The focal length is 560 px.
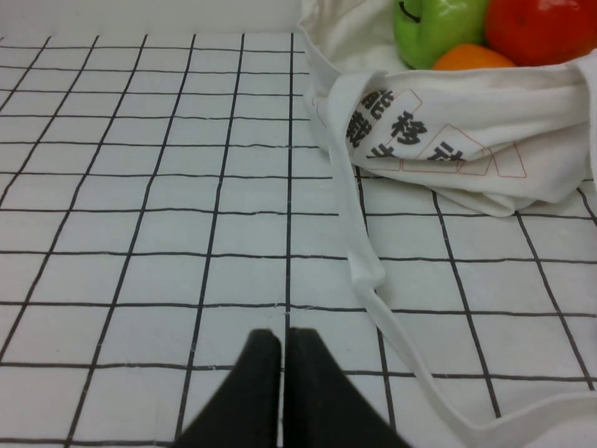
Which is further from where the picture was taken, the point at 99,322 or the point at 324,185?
the point at 324,185

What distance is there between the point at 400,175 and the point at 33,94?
1.016ft

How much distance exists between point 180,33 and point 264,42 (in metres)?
0.085

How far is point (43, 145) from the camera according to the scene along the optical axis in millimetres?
405

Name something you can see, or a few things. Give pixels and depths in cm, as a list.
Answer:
- bag (462, 137): 32.7 cm

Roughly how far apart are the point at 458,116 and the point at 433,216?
0.226 ft

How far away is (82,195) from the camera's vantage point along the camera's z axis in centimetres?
36.6

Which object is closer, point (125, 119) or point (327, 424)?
point (327, 424)

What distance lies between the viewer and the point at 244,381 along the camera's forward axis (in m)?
0.091

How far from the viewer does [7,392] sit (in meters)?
0.257

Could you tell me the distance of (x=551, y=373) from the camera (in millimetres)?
279

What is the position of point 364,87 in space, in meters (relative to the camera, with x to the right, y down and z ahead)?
(0.038, -0.078, 0.324)

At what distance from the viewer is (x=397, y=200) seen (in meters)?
0.373

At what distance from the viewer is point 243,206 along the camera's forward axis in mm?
363

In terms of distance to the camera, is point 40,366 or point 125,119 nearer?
point 40,366

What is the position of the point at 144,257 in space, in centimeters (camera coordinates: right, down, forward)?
(-9.0, 2.0, 32.5)

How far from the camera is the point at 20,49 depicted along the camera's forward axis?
516 millimetres
